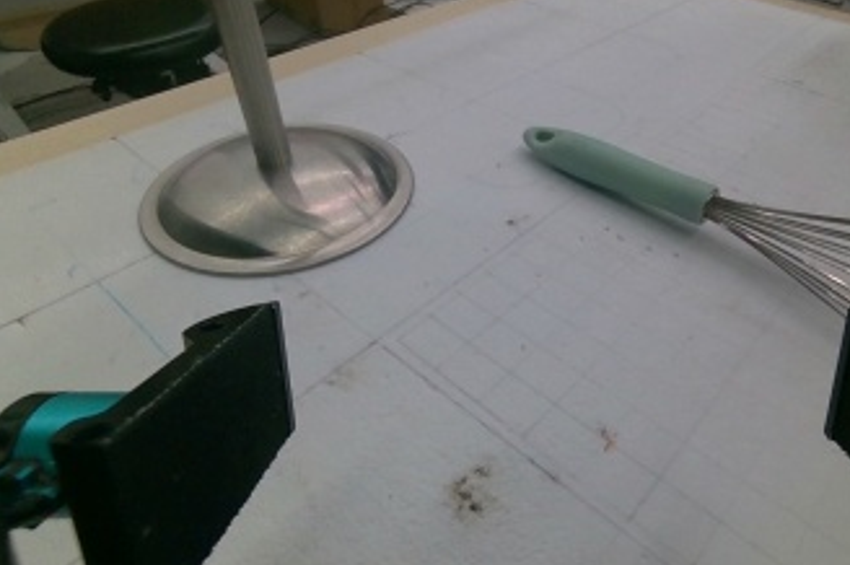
To fit around the green handle, the fingers should spread 23 mm.
Relative to the camera, the green handle sits at a depth of 329 mm.
